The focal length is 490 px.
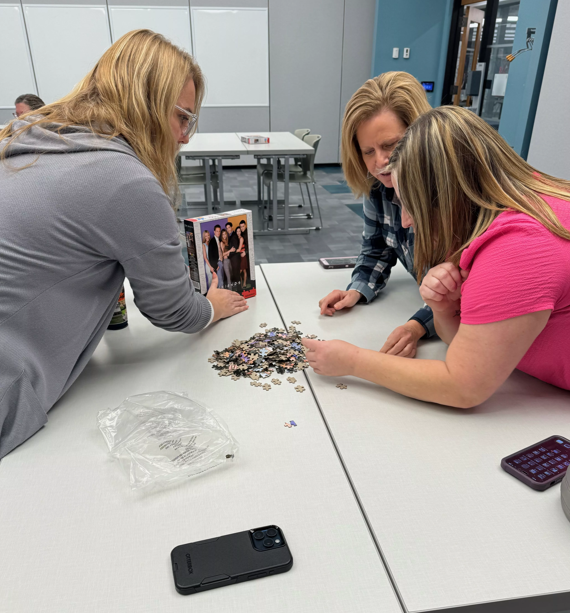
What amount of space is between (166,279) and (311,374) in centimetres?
45

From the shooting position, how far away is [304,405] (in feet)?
3.84

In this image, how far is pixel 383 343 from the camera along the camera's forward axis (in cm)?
145

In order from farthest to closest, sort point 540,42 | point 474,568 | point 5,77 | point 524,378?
1. point 5,77
2. point 540,42
3. point 524,378
4. point 474,568

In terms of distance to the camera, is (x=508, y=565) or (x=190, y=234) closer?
(x=508, y=565)

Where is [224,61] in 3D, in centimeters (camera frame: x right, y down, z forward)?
(-99, -403, 804)

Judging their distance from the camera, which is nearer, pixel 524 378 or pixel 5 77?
pixel 524 378

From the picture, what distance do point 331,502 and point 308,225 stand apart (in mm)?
4992

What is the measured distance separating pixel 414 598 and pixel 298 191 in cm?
684

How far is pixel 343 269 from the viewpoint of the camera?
2070 millimetres

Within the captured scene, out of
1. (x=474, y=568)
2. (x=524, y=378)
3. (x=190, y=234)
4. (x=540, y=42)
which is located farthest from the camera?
(x=540, y=42)

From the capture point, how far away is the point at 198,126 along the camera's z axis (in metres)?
8.64

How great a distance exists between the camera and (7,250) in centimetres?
101

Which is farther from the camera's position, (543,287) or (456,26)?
(456,26)

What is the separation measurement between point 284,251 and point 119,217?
3.79 m

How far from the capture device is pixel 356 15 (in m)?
8.03

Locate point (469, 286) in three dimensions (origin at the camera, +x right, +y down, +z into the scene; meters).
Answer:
(0.40, -0.04, 1.06)

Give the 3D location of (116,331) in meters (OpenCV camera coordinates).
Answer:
(-0.53, 0.08, 1.55)

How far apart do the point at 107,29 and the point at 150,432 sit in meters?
8.47

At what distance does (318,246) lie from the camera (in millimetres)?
5004

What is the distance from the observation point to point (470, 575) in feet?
2.48

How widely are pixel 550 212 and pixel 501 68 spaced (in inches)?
242

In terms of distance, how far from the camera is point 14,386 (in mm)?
1022
